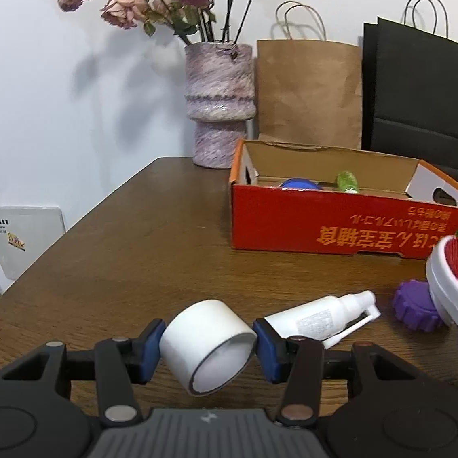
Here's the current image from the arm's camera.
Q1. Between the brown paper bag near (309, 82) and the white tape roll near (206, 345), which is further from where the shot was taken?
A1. the brown paper bag

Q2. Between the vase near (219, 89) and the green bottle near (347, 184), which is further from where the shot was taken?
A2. the vase

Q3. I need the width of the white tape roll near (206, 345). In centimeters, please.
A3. 3.9 cm

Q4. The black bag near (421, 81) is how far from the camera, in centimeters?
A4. 37.9 cm

